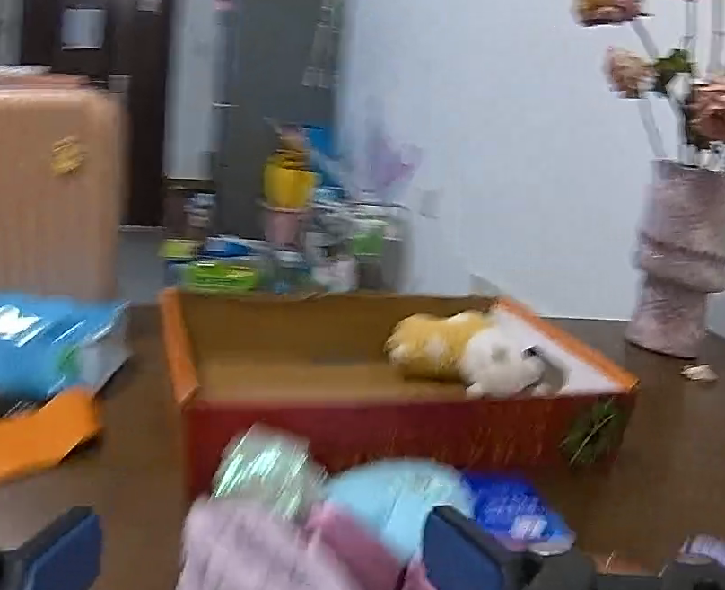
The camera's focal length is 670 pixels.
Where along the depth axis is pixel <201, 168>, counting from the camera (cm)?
~471.2 centimeters

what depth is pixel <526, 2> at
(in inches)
~60.5 inches

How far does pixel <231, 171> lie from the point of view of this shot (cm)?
~310.9 centimeters

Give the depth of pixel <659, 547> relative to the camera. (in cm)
~38.8 centimeters

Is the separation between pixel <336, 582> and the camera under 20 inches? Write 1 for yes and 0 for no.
1

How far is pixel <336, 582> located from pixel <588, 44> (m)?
~1.345 meters

